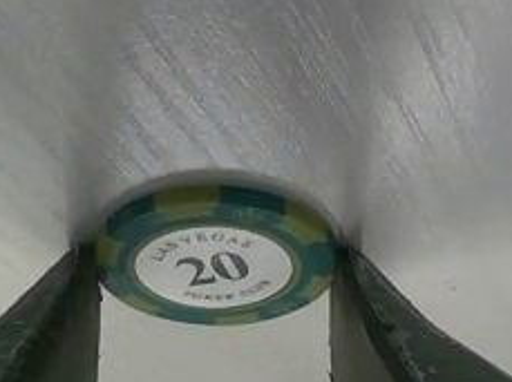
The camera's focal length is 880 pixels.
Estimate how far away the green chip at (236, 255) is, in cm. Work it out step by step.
Actual span ≈ 3.7 cm
Endpoints: (99, 255), (332, 255)
Span in pixels = 332 - 99 = 233 px
Distance from the camera = focal length · actual span / span in pixels = 880 · 3.7 / 233 = 14.0 cm
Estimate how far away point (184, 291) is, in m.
0.148
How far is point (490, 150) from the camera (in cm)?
12.2
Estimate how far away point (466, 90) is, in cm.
11.2
